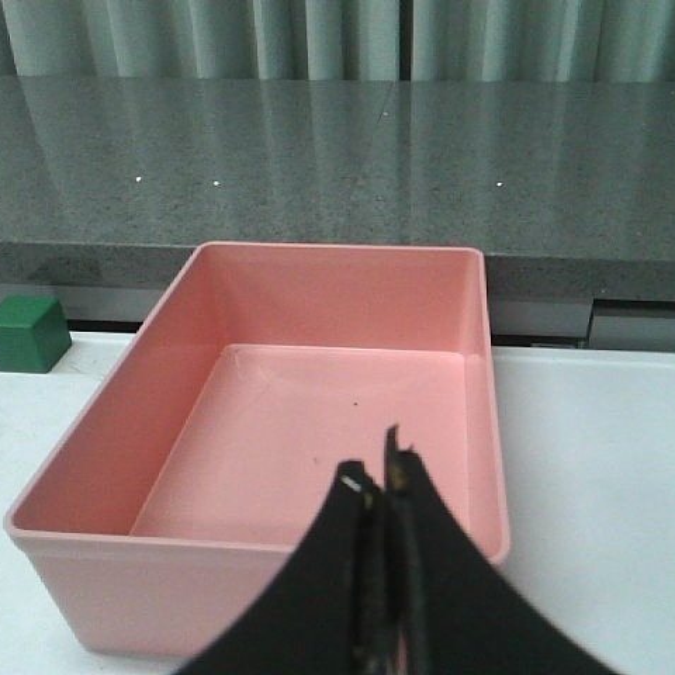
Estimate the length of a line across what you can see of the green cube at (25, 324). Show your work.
Real size: about 6.8 cm
Endpoints: (25, 296), (25, 371)
Size in the image = 371 - 296 = 75 px
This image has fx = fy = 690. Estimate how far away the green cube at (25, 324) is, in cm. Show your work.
Distance = focal length * real size / size in the image = 690 * 6.8 / 75 = 62.6 cm
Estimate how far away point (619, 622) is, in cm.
39.3
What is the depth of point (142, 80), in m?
1.137
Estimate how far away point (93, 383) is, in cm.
59.3
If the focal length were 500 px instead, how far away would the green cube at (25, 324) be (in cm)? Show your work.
Distance = focal length * real size / size in the image = 500 * 6.8 / 75 = 45.3 cm
